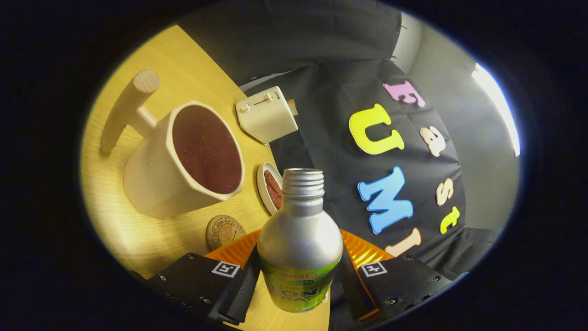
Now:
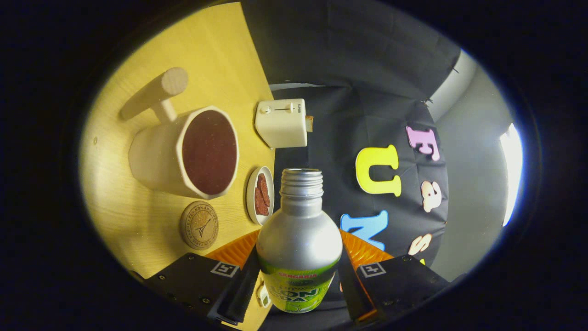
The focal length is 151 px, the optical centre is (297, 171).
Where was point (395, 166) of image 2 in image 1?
[388, 122]
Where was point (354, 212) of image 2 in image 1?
[368, 178]
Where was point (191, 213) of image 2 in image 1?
[214, 230]
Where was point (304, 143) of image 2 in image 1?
[295, 127]
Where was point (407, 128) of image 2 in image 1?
[384, 85]
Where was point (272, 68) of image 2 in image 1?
[235, 71]
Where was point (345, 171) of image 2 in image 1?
[343, 141]
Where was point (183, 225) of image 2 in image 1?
[211, 244]
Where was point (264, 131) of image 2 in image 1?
[252, 128]
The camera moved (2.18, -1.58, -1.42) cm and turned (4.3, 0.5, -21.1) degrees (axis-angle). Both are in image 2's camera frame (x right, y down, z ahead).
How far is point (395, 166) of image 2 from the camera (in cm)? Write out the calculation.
Same point in image 1: (388, 122)
Lens distortion: too large to triangulate
Estimated depth: about 73.7 cm
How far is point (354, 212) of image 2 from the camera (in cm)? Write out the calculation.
Same point in image 1: (368, 178)
Lens distortion: too large to triangulate
Estimated depth: about 69.4 cm
